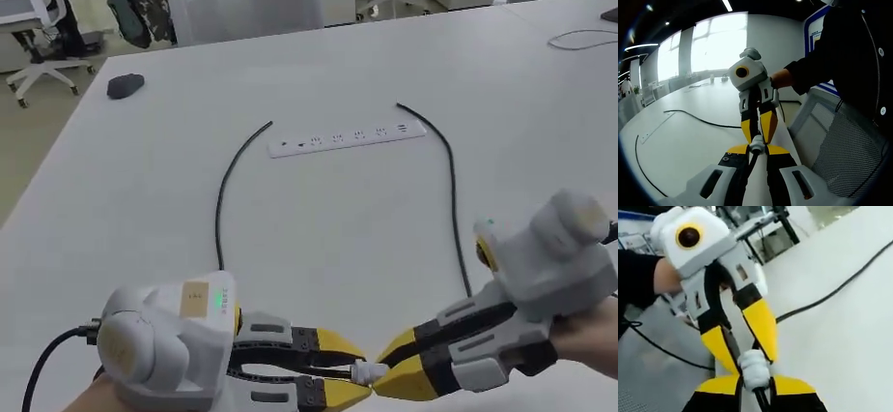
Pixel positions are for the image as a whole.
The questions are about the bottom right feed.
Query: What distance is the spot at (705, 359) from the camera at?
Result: roughly 34.7 cm
